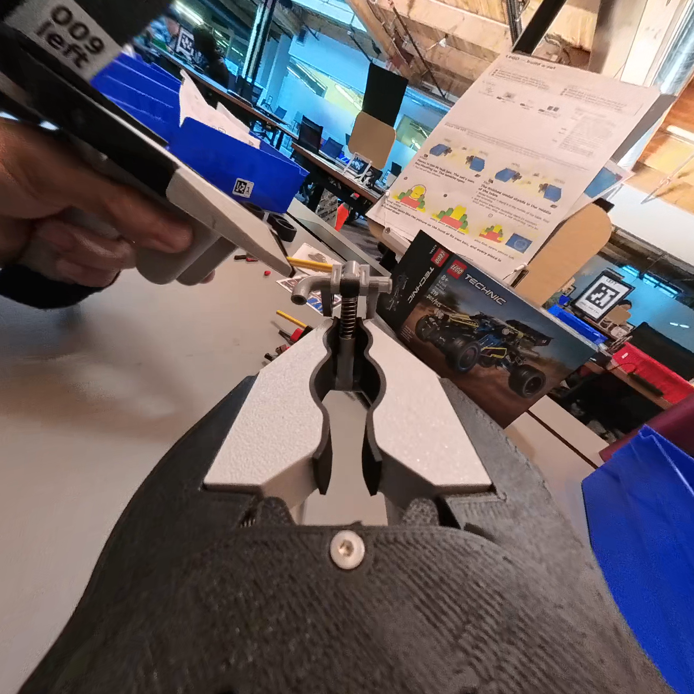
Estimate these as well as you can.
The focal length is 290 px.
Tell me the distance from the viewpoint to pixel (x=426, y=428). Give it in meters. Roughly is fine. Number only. 0.08
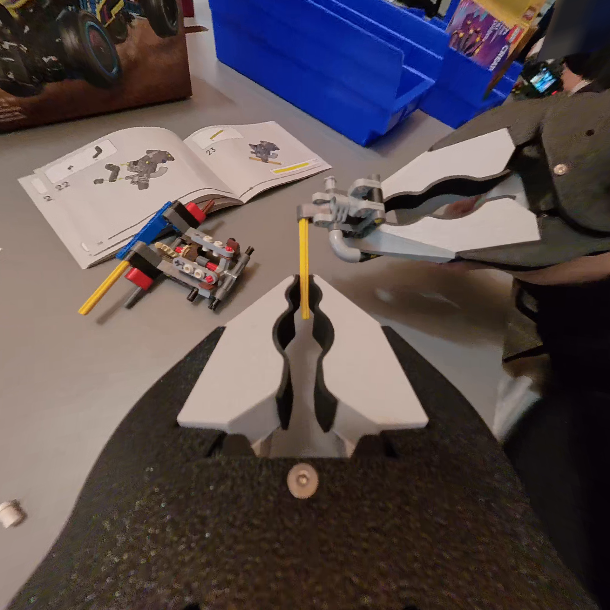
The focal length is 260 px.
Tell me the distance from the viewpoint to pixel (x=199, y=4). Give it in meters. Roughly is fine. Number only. 0.48
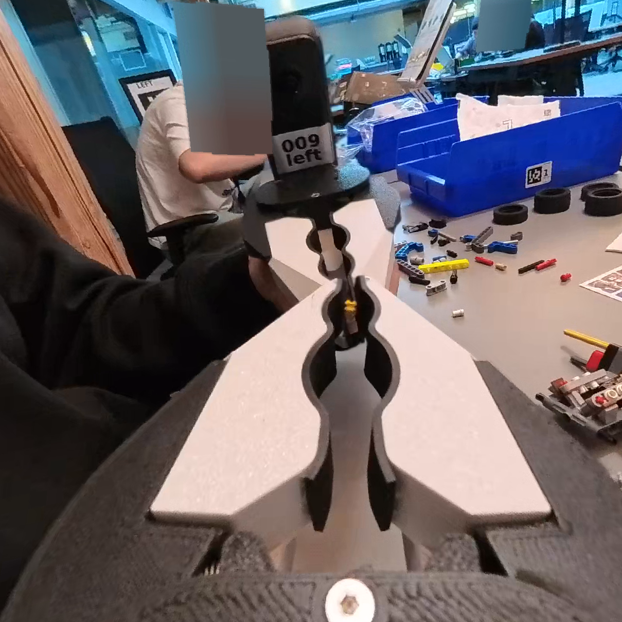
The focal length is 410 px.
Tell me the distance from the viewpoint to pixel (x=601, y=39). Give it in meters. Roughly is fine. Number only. 2.73
